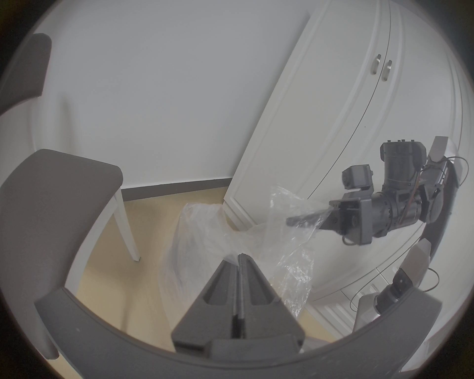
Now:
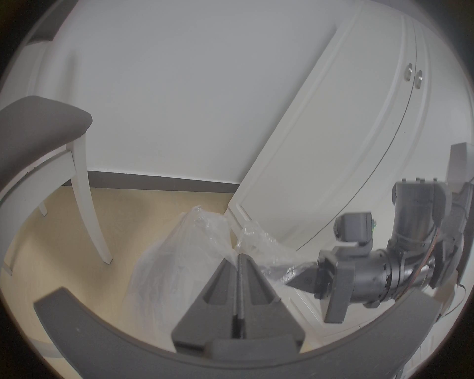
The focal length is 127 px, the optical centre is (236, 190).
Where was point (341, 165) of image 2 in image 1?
[307, 161]
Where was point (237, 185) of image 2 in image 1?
[230, 179]
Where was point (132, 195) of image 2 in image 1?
[144, 204]
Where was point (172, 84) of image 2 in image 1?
[160, 109]
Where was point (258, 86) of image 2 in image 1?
[236, 93]
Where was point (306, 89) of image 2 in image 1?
[277, 93]
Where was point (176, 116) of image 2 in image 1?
[169, 134]
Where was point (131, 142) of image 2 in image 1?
[136, 162]
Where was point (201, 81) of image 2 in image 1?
[184, 101]
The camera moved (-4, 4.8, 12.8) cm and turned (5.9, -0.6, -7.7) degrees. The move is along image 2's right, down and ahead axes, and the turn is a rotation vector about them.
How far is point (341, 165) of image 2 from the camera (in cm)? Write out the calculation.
Match in image 1: (307, 161)
Lens distortion: too large to triangulate
Depth ≈ 32.4 cm
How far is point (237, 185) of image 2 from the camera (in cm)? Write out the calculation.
Match in image 1: (230, 179)
Lens distortion: small
Corrected for the turn = (230, 179) rotated by (-5.9, 0.6, 7.7) degrees = (232, 191)
Shift in y = 191 − 185 = 6 px, too small to triangulate
Depth ≈ 97.2 cm
